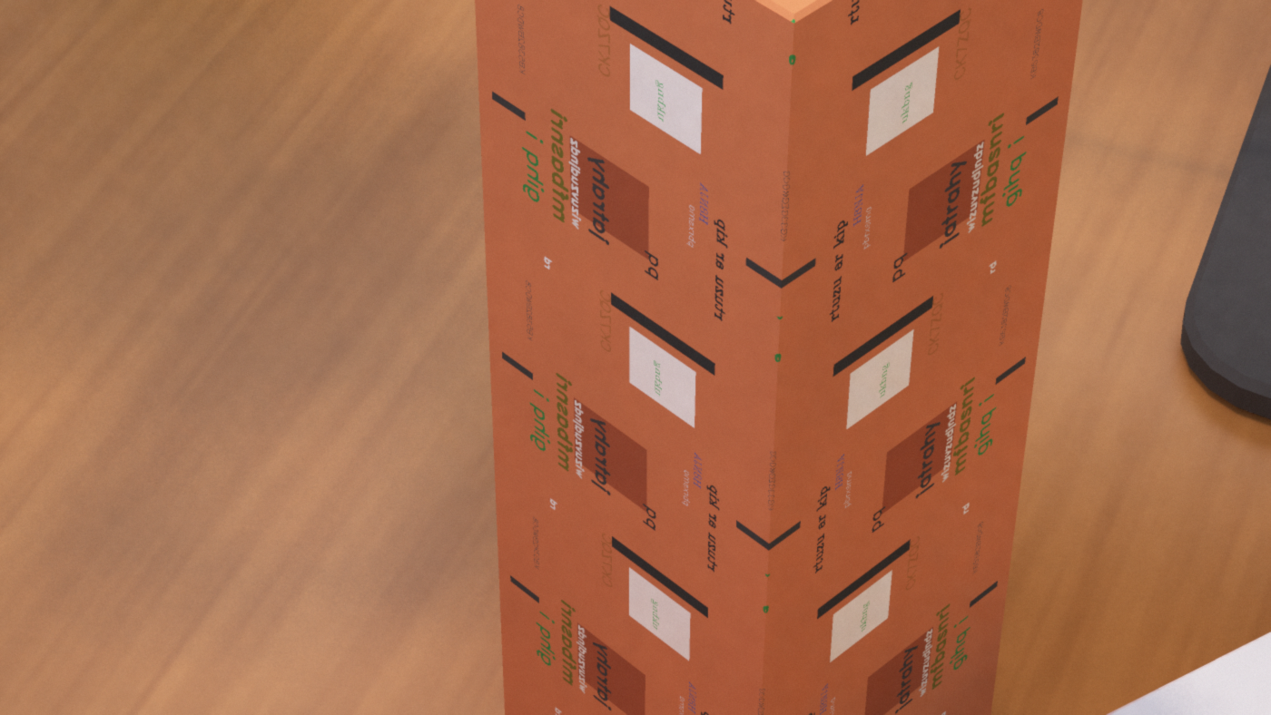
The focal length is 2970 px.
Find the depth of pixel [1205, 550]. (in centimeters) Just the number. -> 63.8
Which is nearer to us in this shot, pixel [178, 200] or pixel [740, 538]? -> pixel [740, 538]
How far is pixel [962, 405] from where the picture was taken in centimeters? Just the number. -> 51.4
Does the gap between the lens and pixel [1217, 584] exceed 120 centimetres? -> No.
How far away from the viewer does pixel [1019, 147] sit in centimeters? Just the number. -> 48.2
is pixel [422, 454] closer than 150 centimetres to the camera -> Yes.
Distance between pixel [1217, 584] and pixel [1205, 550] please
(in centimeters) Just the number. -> 1.0
